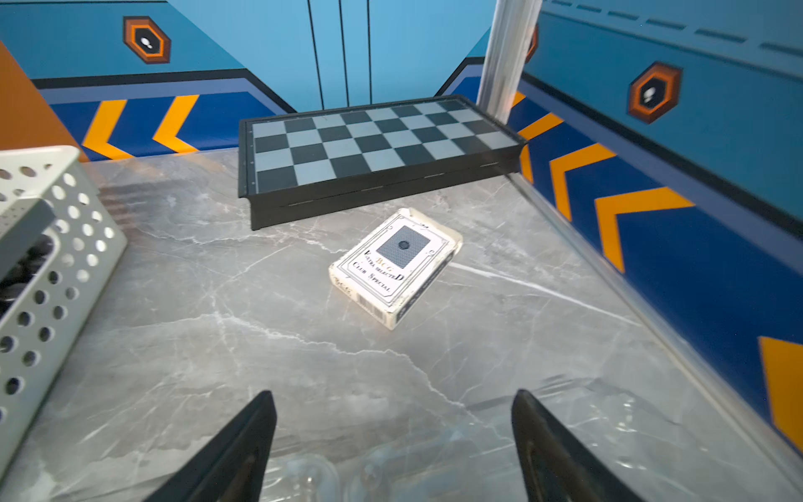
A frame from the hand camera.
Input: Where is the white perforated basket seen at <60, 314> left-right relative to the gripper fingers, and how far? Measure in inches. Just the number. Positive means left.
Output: 8.6
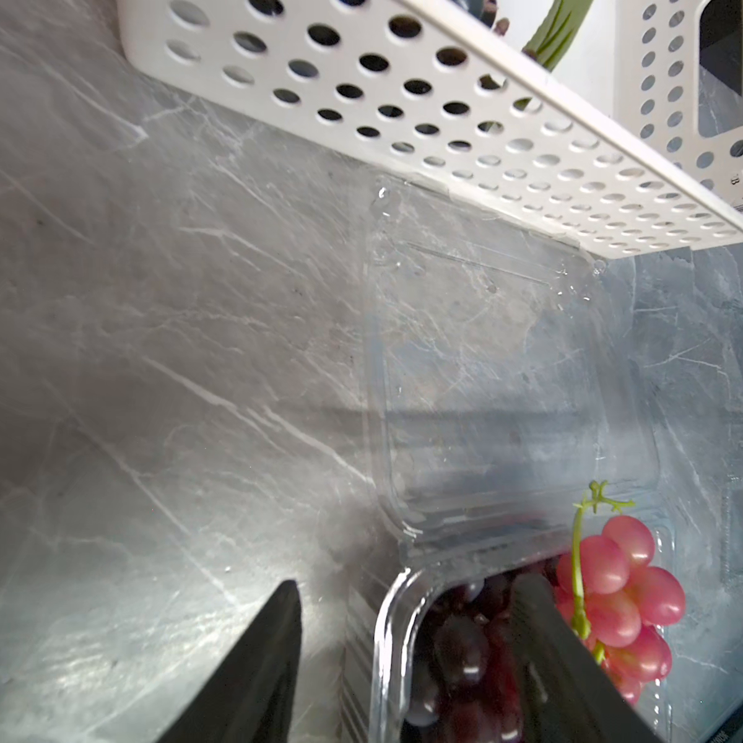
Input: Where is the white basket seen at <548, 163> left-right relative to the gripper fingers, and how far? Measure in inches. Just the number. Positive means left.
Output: -2.0
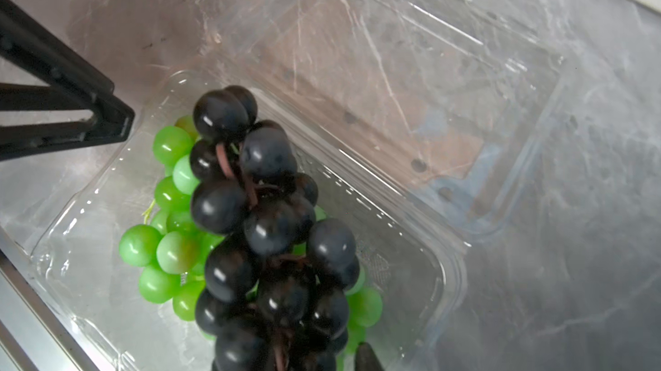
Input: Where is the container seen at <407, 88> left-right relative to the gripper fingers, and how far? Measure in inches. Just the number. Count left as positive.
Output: -2.3
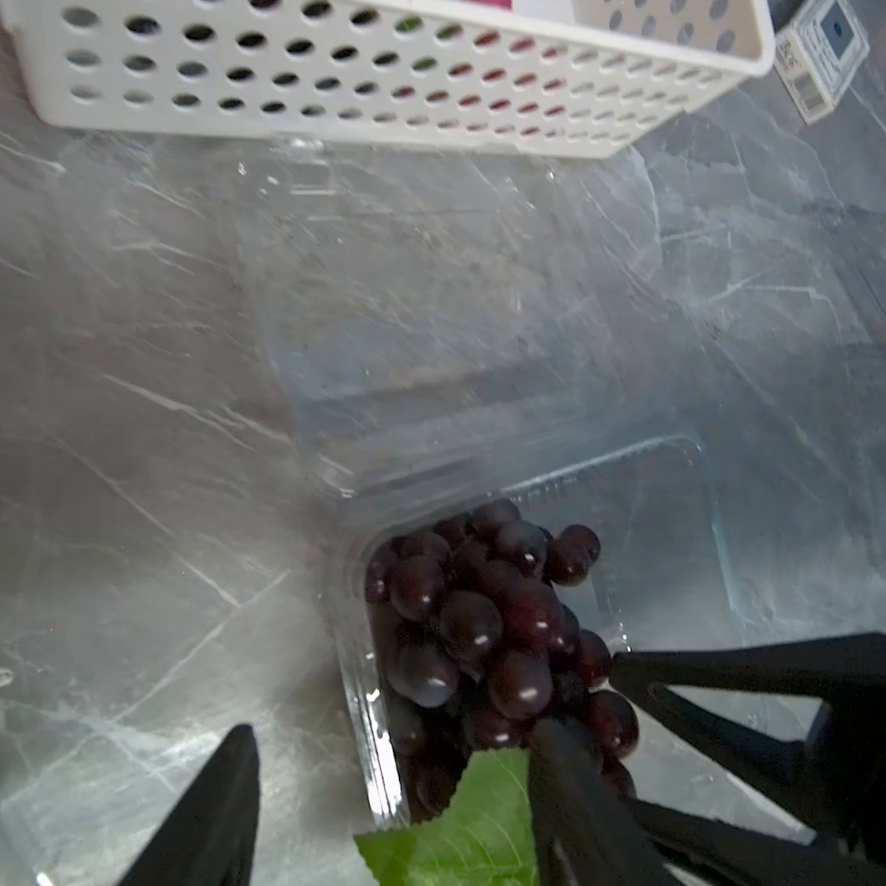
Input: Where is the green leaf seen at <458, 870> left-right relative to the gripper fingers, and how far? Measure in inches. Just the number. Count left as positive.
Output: -0.6
